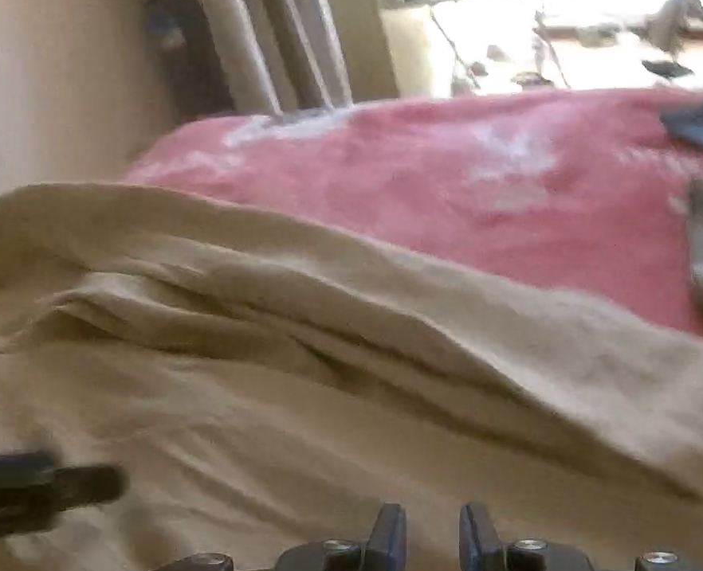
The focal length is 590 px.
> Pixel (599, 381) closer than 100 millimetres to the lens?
No.
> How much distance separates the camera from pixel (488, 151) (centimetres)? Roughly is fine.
48 centimetres.
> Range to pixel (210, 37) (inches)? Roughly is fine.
57 inches.
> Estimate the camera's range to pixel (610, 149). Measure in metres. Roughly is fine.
0.43 metres.
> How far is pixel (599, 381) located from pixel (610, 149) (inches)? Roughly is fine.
11 inches.
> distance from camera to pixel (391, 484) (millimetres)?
212 millimetres.
